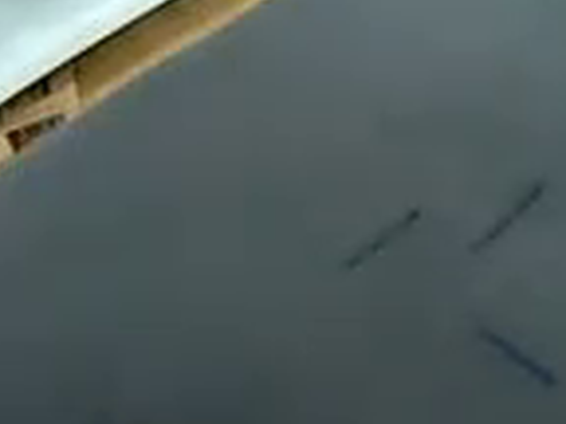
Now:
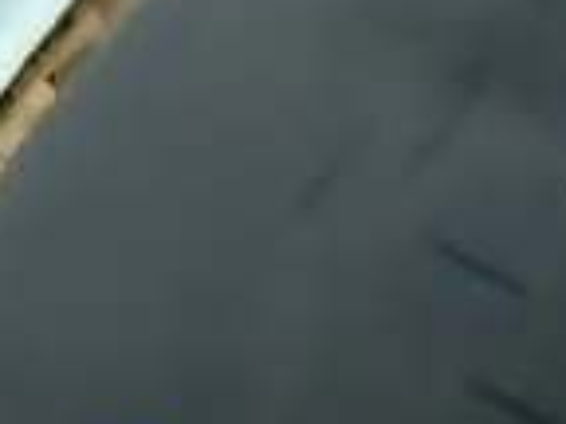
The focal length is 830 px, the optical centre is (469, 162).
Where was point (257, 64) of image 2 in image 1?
[317, 130]
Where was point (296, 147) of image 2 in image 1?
[345, 212]
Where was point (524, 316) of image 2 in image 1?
[555, 408]
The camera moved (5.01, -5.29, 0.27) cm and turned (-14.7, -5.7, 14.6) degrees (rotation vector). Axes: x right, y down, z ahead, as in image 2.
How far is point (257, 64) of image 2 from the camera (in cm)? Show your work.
In image 1: (317, 130)
Lens distortion: too large to triangulate
Estimated depth ≈ 37.1 cm
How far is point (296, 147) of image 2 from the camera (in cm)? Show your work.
In image 1: (345, 212)
Lens distortion: small
Without the rotation = (345, 212) rotated by (14.7, 5.7, -14.6) degrees = (416, 19)
Disparity in y = 19 - 147 = -128 px
Pixels from centre = 19 - 162 = -143 px
Depth = (focal length × move down - pixels from centre × move ahead) / disparity = (830 × (-5.29) - (-143) × 0.27) / (-128) = (-4390.7 - (-38.61)) / (-128) = -4352.09 / (-128) = 34.0 cm
